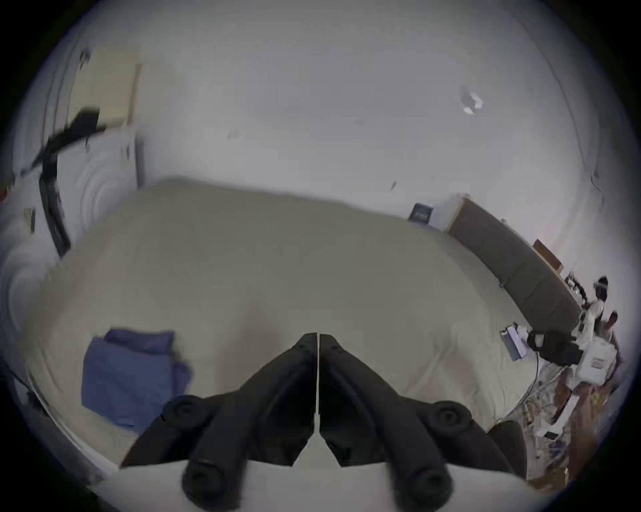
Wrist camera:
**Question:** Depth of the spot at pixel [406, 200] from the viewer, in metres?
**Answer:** 1.132 m.

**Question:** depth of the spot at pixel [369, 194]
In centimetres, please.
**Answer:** 108.3 cm.

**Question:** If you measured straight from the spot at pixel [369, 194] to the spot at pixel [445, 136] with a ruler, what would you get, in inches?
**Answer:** 26.2 in.

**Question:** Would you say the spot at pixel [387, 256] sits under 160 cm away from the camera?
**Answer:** Yes.

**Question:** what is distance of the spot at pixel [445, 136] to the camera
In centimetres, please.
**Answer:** 86.8 cm.

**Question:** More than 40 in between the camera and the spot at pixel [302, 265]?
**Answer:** No.

